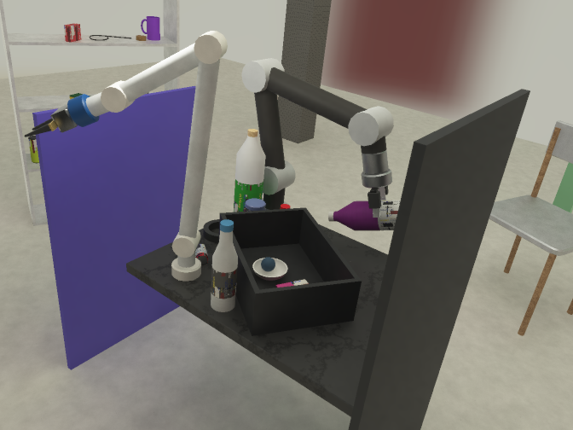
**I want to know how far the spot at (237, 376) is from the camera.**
Approx. 1.86 meters

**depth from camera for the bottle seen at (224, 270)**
Approx. 1.15 meters

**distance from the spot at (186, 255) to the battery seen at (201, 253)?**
Approx. 0.10 meters

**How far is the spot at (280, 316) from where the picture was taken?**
Approx. 1.14 meters

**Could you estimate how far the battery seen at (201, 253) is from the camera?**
Approx. 1.37 meters

